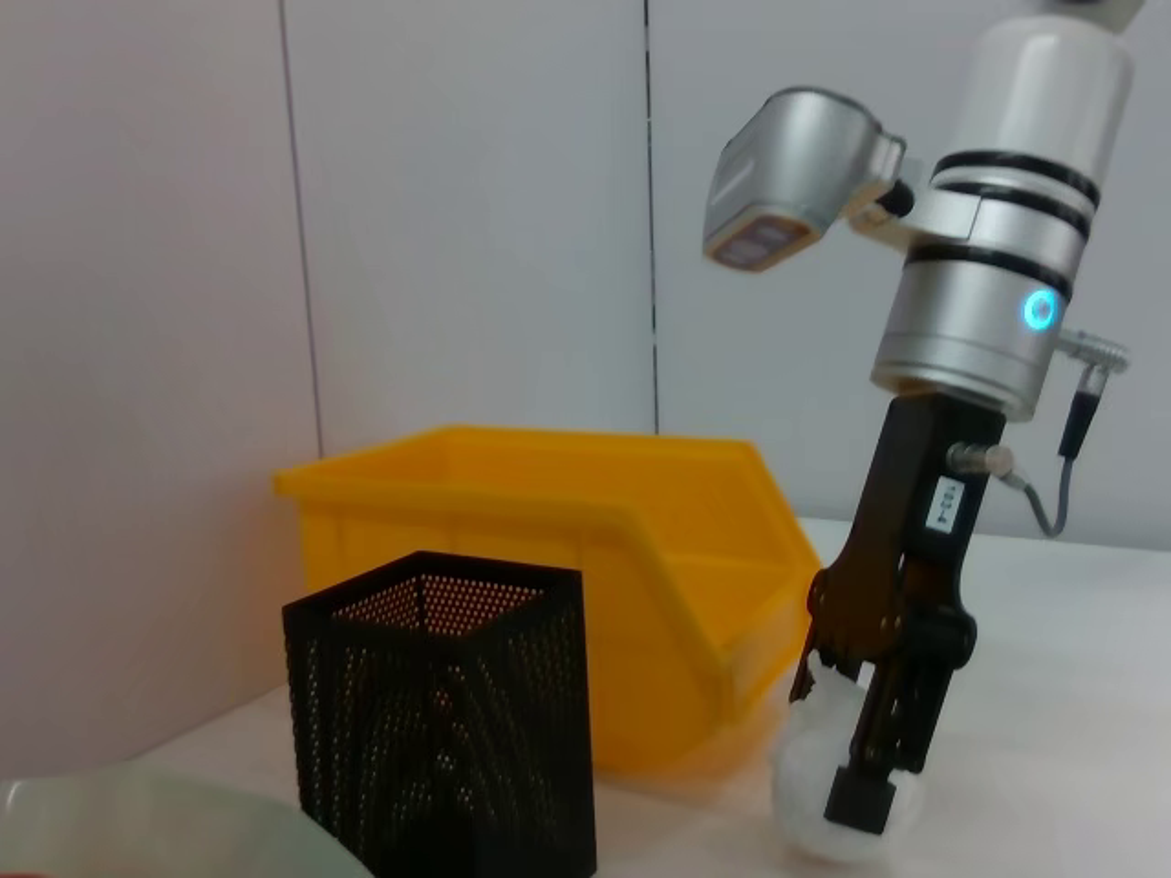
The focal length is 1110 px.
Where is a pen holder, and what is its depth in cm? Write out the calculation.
Position in the image: (438, 732)
Edge pixels: (294, 724), (588, 711)
Size in pixels = √((588 − 294)² + (724 − 711)²) = 294 px
Real size ≈ 9.5 cm
Depth = focal length × real size / size in pixels = 1110 × 9.5 / 294 = 35.9 cm
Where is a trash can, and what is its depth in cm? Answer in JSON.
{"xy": [551, 547], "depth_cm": 44.9}
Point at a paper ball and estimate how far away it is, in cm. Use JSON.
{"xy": [811, 796], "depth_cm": 37.1}
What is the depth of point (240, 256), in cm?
53.2
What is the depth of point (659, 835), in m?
0.418
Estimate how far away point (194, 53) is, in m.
0.501
